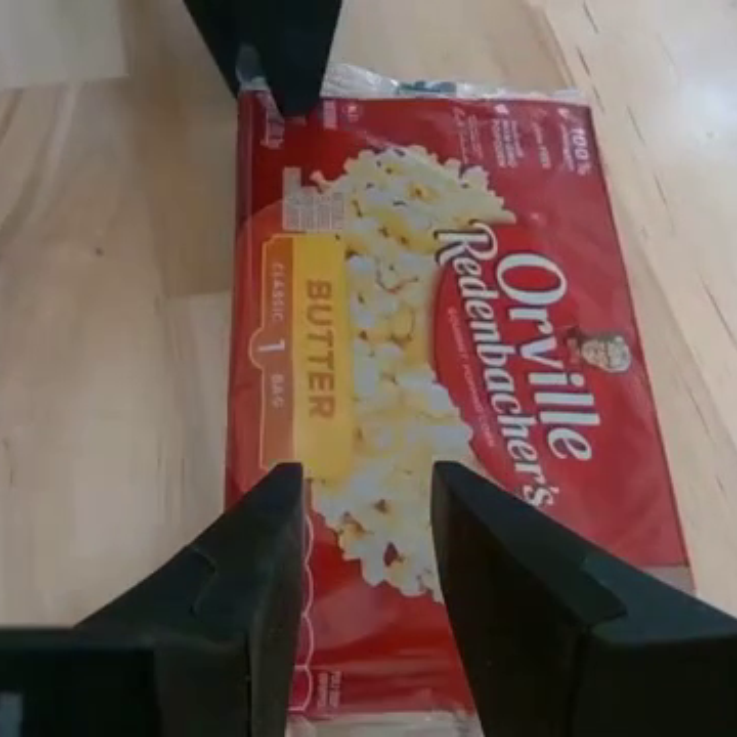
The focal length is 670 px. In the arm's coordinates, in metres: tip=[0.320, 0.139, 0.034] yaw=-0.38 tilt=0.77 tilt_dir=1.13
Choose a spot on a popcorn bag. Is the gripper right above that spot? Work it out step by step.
Popcorn bag: at (437, 340)
Spot straight below the gripper: (358, 517)
Error right in the picture ≈ 0.019 m
Error up in the picture ≈ 0.041 m
Picture right, in the arm's axes = (cos(yaw), sin(yaw)) = (cos(-0.38), sin(-0.38)) = (0.929, -0.371)
Picture up, in the arm's axes = (-sin(yaw), cos(yaw)) = (0.371, 0.929)
Move = error right * picture right + error up * picture up = 0.019 * (0.929, -0.371) + 0.041 * (0.371, 0.929) = (0.033, 0.031) m
Goal = tip + move = (0.320, 0.139) + (0.033, 0.031) = (0.353, 0.170) m
Distance to move = sqrt(0.033^2 + 0.031^2) = 0.045 m
Lined up (within 0.02 m)? 0.045 >= 0.02, so no
